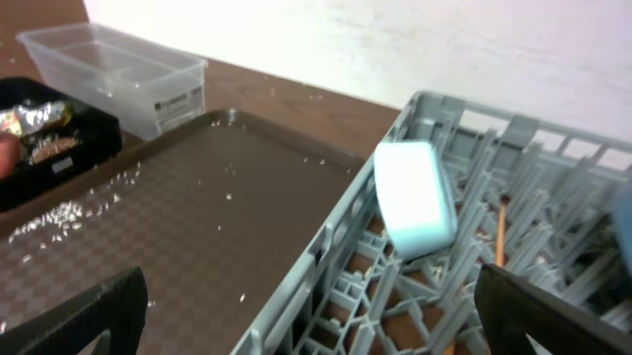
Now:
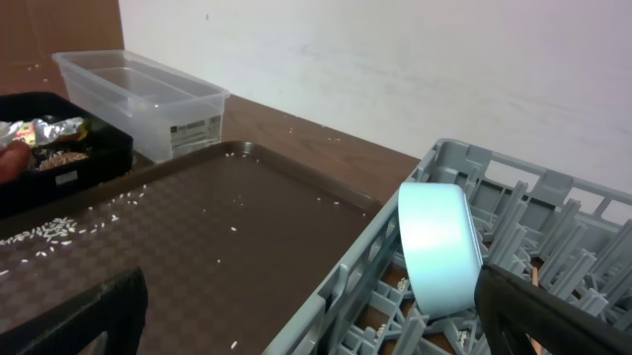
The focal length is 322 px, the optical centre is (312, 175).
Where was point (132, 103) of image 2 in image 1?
[111, 82]
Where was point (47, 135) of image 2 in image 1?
[32, 123]
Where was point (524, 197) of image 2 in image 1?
[495, 142]
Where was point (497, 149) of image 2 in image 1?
[471, 95]
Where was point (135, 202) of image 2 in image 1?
[133, 181]
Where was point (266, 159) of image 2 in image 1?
[251, 125]
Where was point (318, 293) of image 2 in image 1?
[308, 251]
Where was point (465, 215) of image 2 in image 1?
[438, 170]
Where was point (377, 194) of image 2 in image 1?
[359, 151]
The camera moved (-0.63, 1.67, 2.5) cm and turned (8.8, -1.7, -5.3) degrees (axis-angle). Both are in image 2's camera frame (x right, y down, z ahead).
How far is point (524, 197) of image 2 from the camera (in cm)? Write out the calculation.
In image 1: (495, 142)
Lens distortion: small
Without the rotation = (495, 142) rotated by (-8.8, 1.7, 5.3) degrees = (508, 209)
Shift in x = 508 - 524 = -16 px
Pixels from centre = 508 - 312 = 196 px
Depth = (focal length · move right - pixels from centre · move ahead) / shift = (322 · (-0.63) - 196 · 2.5) / (-16) = (-202.86 - 490) / (-16) = -692.86 / (-16) = 43.3 cm
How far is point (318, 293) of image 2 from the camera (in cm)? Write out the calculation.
In image 1: (308, 251)
Lens distortion: small
Without the rotation = (308, 251) rotated by (-8.8, 1.7, 5.3) degrees = (308, 305)
Shift in y = 305 - 293 = 12 px
Pixels from centre = 305 - 175 = 130 px
Depth = (focal length · move down - pixels from centre · move ahead) / shift = (322 · 1.67 - 130 · 2.5) / 12 = (537.74 - 325) / 12 = 212.74 / 12 = 17.7 cm
